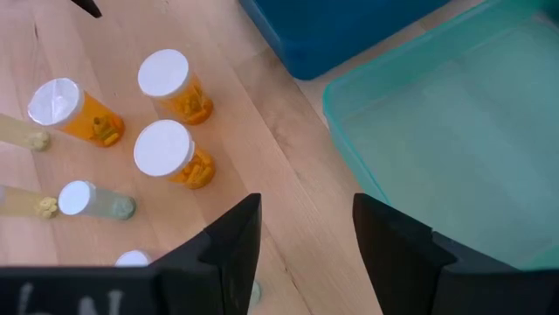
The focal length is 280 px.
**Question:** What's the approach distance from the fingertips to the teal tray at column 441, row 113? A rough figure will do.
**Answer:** 154 mm

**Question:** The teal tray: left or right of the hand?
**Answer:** right

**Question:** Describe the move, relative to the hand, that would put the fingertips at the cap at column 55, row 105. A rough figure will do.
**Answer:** 194 mm to the left, 16 mm up and 133 mm forward

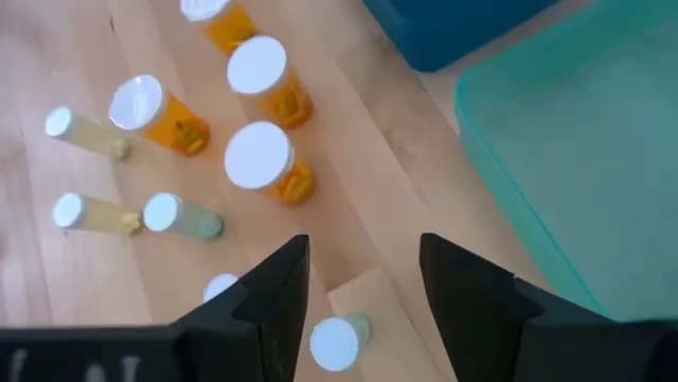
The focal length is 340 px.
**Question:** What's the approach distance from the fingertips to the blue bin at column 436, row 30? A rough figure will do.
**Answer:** 140 mm

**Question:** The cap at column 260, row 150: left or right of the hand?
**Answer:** left

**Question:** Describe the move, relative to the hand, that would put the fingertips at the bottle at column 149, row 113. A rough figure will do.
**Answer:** 144 mm to the left, 24 mm up and 147 mm forward

